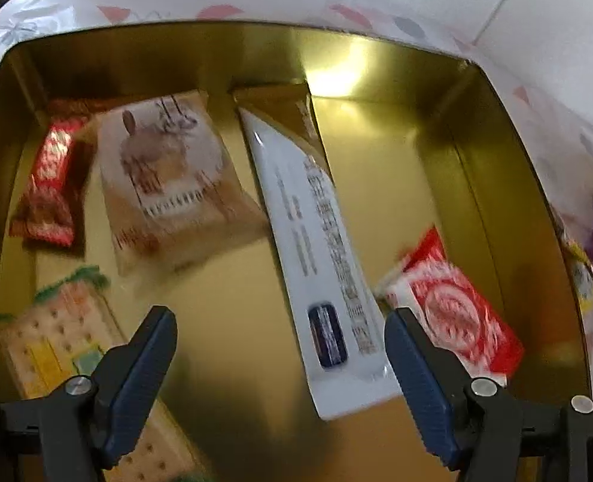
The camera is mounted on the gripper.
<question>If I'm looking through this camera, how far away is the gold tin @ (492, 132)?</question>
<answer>around 0.189 m</answer>
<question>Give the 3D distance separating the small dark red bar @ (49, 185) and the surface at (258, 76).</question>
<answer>around 0.127 m</answer>
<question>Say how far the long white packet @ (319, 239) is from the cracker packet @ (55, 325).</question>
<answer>around 0.121 m</answer>
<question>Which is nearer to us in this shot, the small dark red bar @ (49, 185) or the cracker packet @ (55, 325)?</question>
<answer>the cracker packet</answer>
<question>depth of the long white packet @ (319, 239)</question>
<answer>around 0.168 m</answer>
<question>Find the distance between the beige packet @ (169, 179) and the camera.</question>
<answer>around 0.151 m</answer>
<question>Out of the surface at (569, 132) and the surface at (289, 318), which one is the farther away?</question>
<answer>the surface at (569, 132)</answer>
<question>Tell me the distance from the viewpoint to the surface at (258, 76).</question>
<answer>around 0.192 m</answer>
